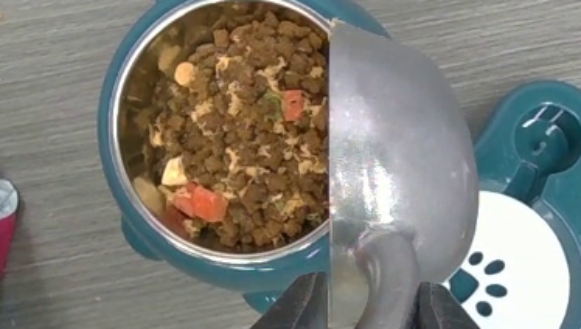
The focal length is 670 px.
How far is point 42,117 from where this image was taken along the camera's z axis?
0.387m

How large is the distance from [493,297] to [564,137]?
0.283ft

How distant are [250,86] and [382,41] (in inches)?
4.97

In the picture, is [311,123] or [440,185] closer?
[440,185]

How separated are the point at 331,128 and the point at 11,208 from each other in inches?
10.18

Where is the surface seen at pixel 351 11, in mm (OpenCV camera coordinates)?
(28, -67, 301)

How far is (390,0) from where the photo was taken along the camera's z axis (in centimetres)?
37.1

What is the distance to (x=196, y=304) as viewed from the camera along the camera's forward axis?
1.172 ft

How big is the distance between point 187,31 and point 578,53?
0.204m

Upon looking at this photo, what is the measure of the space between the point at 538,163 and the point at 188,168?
0.165 m

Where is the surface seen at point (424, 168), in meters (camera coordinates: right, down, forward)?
(0.034, 0.001, 0.165)

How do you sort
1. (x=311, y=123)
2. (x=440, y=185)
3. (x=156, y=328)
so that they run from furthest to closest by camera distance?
(x=156, y=328)
(x=311, y=123)
(x=440, y=185)

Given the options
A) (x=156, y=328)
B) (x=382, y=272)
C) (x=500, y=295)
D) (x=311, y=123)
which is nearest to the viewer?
(x=382, y=272)

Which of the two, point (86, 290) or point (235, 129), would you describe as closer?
point (235, 129)

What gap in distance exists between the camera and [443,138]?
0.170 metres

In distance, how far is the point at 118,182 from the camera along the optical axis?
0.312 meters

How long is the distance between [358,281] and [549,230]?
200 millimetres

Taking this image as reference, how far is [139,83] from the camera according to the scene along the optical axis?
317 millimetres

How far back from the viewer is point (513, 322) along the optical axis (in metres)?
0.313

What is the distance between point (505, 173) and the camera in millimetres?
311

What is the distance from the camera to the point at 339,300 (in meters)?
0.147

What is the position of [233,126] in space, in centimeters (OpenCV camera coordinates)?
(-2.4, -1.6, 31.0)

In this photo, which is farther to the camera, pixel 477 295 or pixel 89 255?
pixel 89 255
